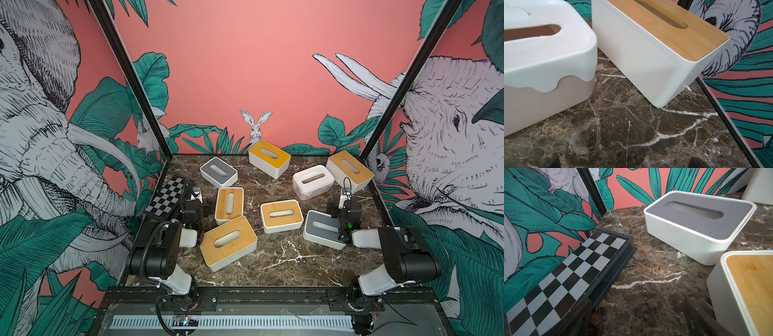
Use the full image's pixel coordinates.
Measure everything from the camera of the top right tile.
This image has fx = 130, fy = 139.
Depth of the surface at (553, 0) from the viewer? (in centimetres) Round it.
17 cm.

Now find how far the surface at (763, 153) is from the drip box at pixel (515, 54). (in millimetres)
395 mm.

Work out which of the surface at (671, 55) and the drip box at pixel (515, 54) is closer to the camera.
The drip box at pixel (515, 54).

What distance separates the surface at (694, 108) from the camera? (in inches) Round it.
9 in.

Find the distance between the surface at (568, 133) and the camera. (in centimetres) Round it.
15 cm.

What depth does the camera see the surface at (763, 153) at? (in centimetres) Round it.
26 cm.

